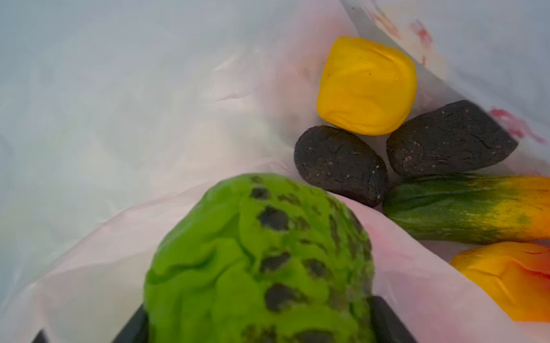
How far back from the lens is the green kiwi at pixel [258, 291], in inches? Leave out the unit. 2.9
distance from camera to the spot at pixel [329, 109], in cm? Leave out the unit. 24.0
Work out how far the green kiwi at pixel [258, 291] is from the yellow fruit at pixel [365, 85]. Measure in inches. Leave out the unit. 7.4
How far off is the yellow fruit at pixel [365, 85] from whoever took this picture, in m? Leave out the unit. 0.230
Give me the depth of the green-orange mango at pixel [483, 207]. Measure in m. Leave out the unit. 0.236
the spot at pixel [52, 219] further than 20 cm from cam yes
